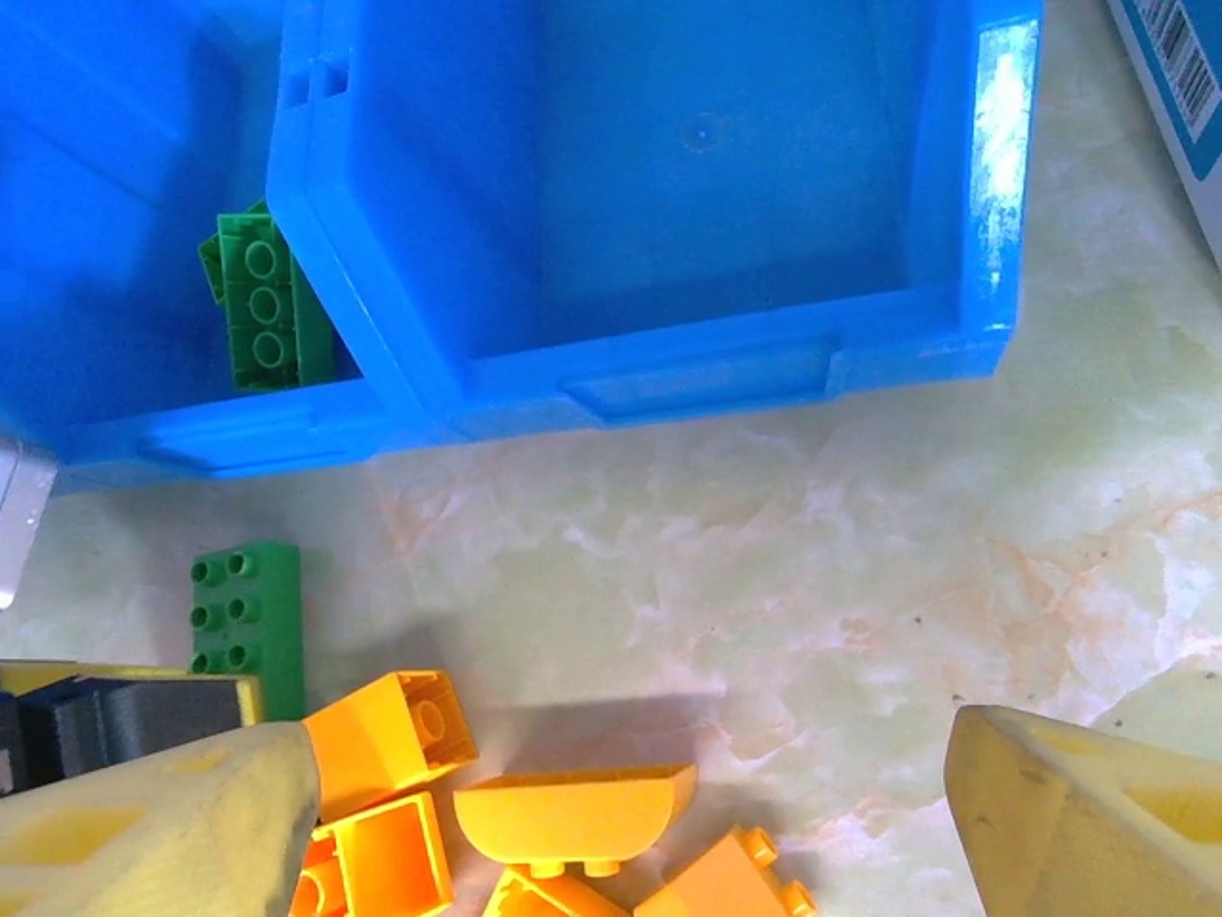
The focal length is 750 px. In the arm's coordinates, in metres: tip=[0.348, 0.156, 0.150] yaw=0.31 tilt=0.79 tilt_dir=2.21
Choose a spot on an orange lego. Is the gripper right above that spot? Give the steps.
Orange lego: pixel (600, 820)
Spot straight below the gripper: (776, 713)
Error right in the picture ≈ -0.044 m
Error up in the picture ≈ -0.025 m
Picture right, in the arm's axes = (cos(yaw), sin(yaw)) = (cos(0.31), sin(0.31)) = (0.952, 0.305)
Picture up, in the arm's axes = (-sin(yaw), cos(yaw)) = (-0.305, 0.952)
Move = error right × picture right + error up × picture up = -0.044 × (0.952, 0.305) + (-0.025) × (-0.305, 0.952) = (-0.034, -0.037) m
Goal = tip + move = (0.348, 0.156) + (-0.034, -0.037) = (0.314, 0.119) m
Length of the move = √((-0.034)² + (-0.037)²) = 0.050 m
Lined up (within 0.02 m)? 0.050 ≥ 0.02, so no
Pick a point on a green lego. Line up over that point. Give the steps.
Green lego: pixel (249, 583)
Spot straight below the gripper: (776, 713)
Error right in the picture ≈ -0.175 m
Error up in the picture ≈ 0.047 m
Picture right, in the arm's axes = (cos(yaw), sin(yaw)) = (cos(0.31), sin(0.31)) = (0.952, 0.305)
Picture up, in the arm's axes = (-sin(yaw), cos(yaw)) = (-0.305, 0.952)
Move = error right × picture right + error up × picture up = -0.175 × (0.952, 0.305) + 0.047 × (-0.305, 0.952) = (-0.181, -0.009) m
Goal = tip + move = (0.348, 0.156) + (-0.181, -0.009) = (0.167, 0.147) m
Length of the move = √((-0.181)² + (-0.009)²) = 0.181 m
Lined up already (within 0.02 m)? 0.181 ≥ 0.02, so no
